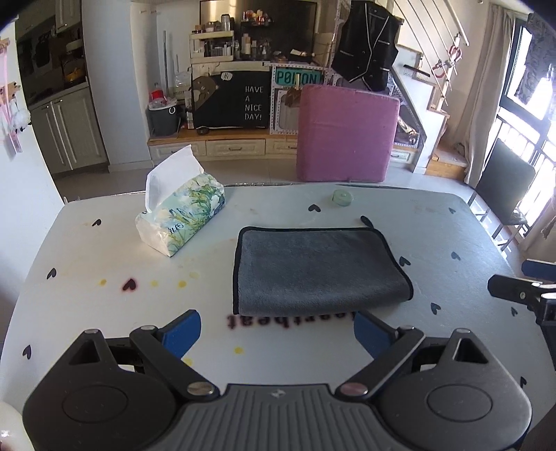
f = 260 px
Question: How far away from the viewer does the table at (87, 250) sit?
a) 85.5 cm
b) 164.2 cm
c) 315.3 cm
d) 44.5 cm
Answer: d

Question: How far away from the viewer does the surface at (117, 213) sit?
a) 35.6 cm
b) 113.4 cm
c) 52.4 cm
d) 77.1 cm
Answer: c

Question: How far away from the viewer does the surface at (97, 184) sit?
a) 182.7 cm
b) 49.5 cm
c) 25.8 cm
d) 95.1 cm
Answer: a

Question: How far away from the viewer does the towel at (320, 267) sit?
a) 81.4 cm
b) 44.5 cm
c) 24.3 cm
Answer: b

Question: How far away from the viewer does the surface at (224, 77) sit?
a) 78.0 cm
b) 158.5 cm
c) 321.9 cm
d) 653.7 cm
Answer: b

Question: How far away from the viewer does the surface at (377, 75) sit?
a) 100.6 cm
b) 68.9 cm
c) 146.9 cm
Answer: c

